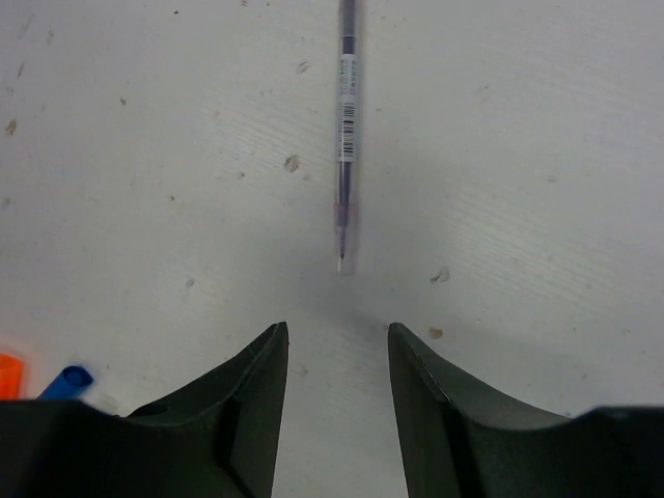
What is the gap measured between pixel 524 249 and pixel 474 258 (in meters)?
0.02

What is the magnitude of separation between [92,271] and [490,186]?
8.36 inches

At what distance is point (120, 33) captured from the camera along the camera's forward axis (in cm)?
21.0

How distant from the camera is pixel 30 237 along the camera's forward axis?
22.8cm

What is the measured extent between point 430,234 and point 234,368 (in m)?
0.12

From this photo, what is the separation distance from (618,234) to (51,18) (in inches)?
11.96

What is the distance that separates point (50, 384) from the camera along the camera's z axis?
0.727 feet

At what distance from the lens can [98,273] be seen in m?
0.22

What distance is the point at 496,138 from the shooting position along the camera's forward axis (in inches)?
7.25

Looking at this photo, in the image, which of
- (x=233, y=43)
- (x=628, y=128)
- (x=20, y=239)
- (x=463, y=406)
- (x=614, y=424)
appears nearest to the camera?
(x=614, y=424)

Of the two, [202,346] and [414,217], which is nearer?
[414,217]

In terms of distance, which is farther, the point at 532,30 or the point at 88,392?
the point at 88,392

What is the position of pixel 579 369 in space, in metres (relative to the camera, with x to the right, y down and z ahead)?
(0.110, 0.053, 0.186)

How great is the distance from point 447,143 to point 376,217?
0.155ft

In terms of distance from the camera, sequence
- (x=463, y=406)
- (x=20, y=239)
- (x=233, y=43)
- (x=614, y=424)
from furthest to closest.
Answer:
(x=20, y=239), (x=233, y=43), (x=463, y=406), (x=614, y=424)

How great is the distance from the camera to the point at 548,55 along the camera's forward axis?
17.8cm

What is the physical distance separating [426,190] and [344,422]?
122mm

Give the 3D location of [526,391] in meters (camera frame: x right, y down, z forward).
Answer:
(0.088, 0.064, 0.191)

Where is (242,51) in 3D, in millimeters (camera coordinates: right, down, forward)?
(-48, -101, 200)

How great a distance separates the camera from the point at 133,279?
21.9cm

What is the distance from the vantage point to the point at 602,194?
0.586 feet

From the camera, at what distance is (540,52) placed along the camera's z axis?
0.585ft
